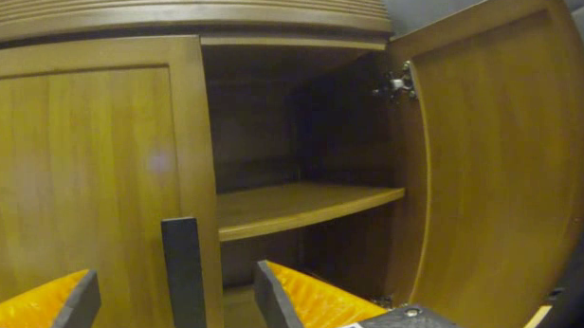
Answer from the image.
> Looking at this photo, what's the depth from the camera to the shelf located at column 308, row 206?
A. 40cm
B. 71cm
A.
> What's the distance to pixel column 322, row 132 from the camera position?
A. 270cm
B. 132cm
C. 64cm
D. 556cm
C.
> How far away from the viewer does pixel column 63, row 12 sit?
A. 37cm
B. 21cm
B.
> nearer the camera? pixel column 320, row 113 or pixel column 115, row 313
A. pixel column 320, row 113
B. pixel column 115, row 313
B.
